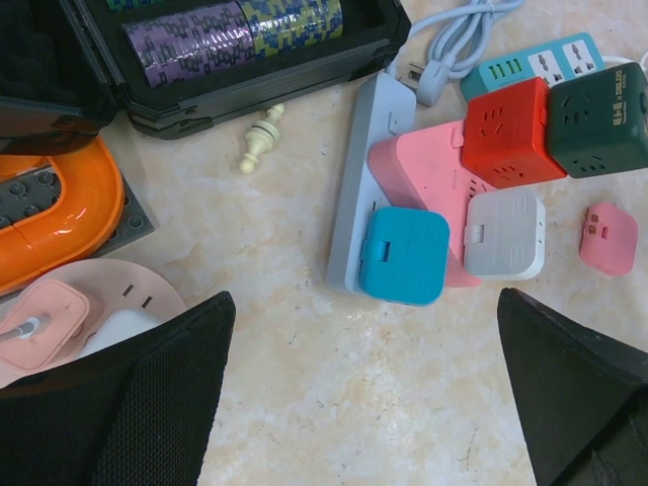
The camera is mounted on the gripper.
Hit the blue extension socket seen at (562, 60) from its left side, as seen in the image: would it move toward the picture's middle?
no
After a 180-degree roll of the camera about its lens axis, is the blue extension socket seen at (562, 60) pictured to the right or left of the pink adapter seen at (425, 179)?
left
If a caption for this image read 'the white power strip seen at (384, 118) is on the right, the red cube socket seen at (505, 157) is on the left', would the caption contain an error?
yes
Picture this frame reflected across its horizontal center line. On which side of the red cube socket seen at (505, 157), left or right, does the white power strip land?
left
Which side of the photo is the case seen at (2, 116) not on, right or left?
right
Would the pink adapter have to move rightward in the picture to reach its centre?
no
